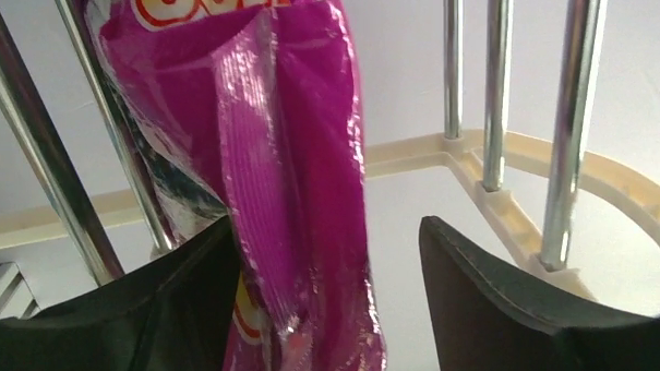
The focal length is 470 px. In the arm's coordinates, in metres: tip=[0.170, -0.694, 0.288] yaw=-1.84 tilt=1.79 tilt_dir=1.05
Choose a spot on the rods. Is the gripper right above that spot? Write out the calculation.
Rods: at (573, 57)
Spot straight below the gripper: (332, 219)
Gap right in the picture ~ -0.026 m (measured in the arm's xy plane; from this camera angle, the point appears right of the landing spot)
Gap up in the picture ~ -0.026 m (measured in the arm's xy plane; from this camera angle, the point appears above the landing spot)
Picture right, in the arm's axes = (cos(yaw), sin(yaw)) = (cos(-1.84), sin(-1.84)) = (-0.266, -0.964)
Picture up, in the arm's axes = (-sin(yaw), cos(yaw)) = (0.964, -0.266)
Move = gap right * picture right + gap up * picture up = -0.026 * (-0.266, -0.964) + (-0.026) * (0.964, -0.266) = (-0.018, 0.032) m
Goal = tip + move = (0.170, -0.694) + (-0.018, 0.032) = (0.152, -0.662) m
Length of the move = sqrt((-0.018)**2 + 0.032**2) = 0.037 m
Lined up (within 0.02 m)? 0.037 >= 0.02, so no
